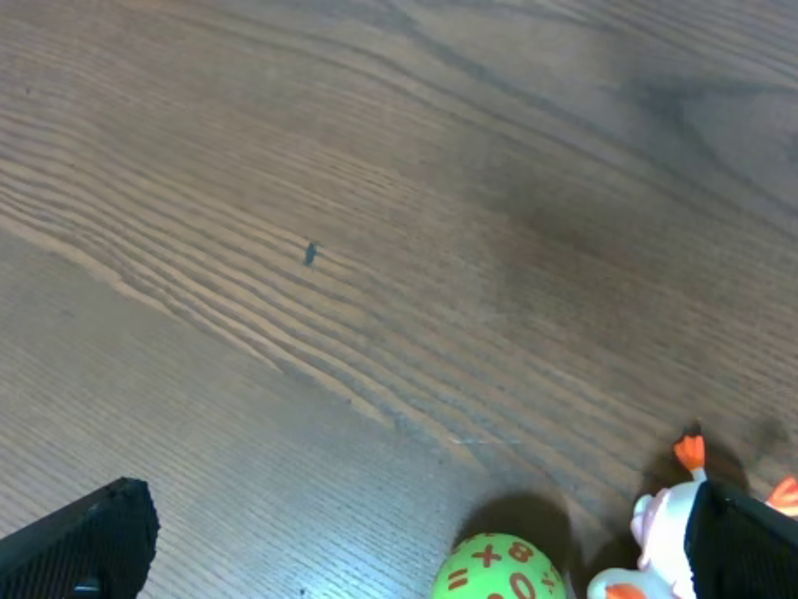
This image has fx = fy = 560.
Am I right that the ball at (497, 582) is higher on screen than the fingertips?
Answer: No
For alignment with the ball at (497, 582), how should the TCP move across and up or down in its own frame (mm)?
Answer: Right 40 millimetres, down 148 millimetres
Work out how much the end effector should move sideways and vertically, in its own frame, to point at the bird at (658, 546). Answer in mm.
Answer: Right 117 millimetres, down 141 millimetres
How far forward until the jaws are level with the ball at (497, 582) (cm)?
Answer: 10.2 centimetres
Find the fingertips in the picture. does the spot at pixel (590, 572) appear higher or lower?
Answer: Lower
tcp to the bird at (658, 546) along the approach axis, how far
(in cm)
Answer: 11.7 centimetres
